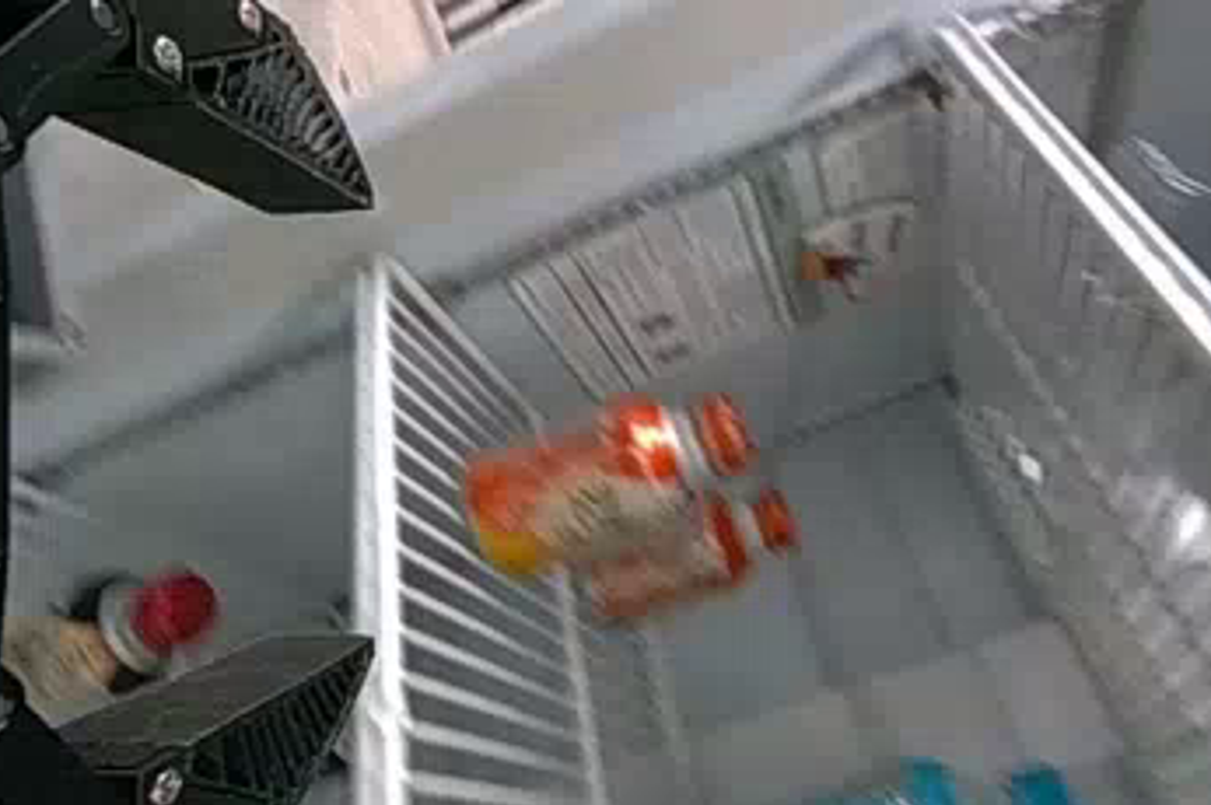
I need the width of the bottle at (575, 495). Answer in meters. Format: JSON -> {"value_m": 0.06}
